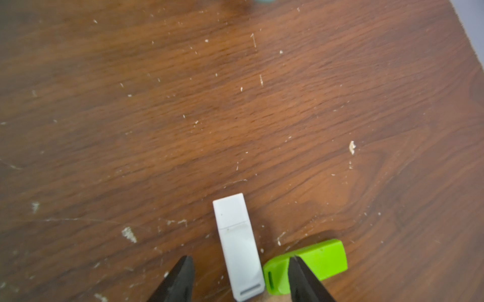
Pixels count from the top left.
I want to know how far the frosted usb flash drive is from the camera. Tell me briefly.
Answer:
The frosted usb flash drive lies at roughly 9.7cm from the camera.
